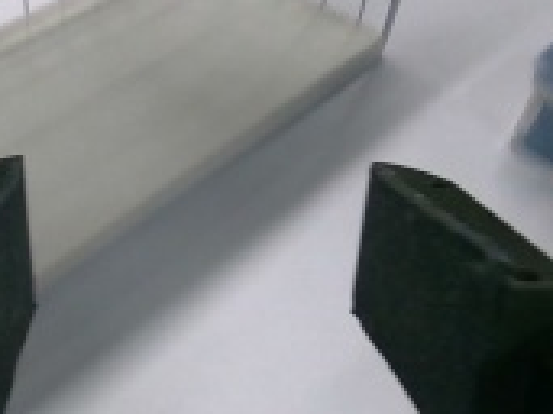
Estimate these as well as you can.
Comparing how far the spot at pixel (477, 108) and the spot at pixel (373, 392) are from the camera, the farther is the spot at pixel (477, 108).
Relative to the camera, the spot at pixel (467, 208) sits at a depth of 0.097 meters.
Of the two, the spot at pixel (156, 124) and the spot at pixel (318, 4), the one nearest the camera is the spot at pixel (156, 124).
In this image, the depth of the spot at pixel (156, 276) is roughly 0.295 meters.
The distance separating the spot at pixel (467, 208) and the spot at pixel (477, 108) is roughly 0.329 meters.
The distance separating the spot at pixel (156, 124) and the spot at pixel (541, 92) is roughly 0.183 meters.
